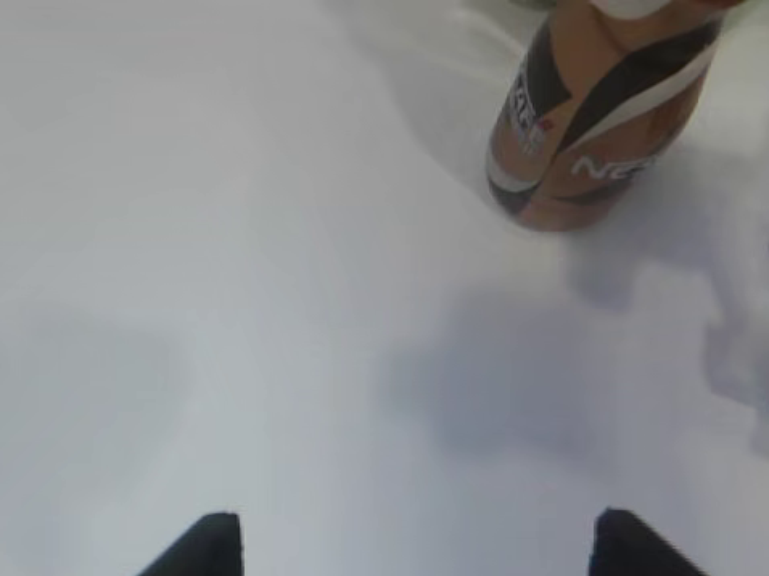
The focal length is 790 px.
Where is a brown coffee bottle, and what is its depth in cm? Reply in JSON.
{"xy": [612, 76], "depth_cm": 23.1}
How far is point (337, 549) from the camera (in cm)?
29.3
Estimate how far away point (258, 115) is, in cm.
32.7
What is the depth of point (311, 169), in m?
0.33
